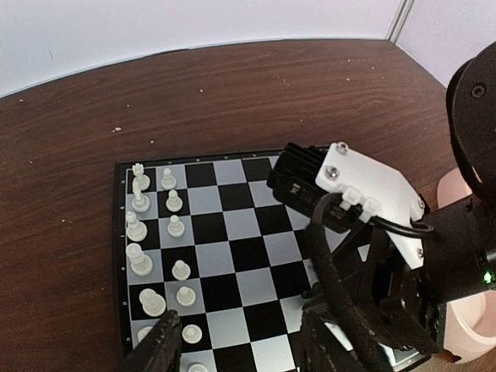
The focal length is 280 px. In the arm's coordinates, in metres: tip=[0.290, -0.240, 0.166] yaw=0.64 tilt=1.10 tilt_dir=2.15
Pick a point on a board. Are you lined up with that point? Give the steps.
Board: pixel (242, 245)
Where the gripper would land if lowered straight down: (219, 350)
Offset right in the image ≈ 0.018 m
Offset up in the image ≈ 0.095 m
Image right, in the arm's axes = (cos(yaw), sin(yaw)) = (cos(0.64), sin(0.64)) = (0.802, 0.597)
Image up, in the arm's axes = (-sin(yaw), cos(yaw)) = (-0.597, 0.802)
Move = offset right × image right + offset up × image up = 0.018 × (0.802, 0.597) + 0.095 × (-0.597, 0.802) = (-0.042, 0.087) m
Goal = tip + move = (0.290, -0.240) + (-0.042, 0.087) = (0.248, -0.153) m
Length of the move = √((-0.042)² + 0.087²) = 0.097 m
Lined up (within 0.02 m)? 0.097 ≥ 0.02, so no
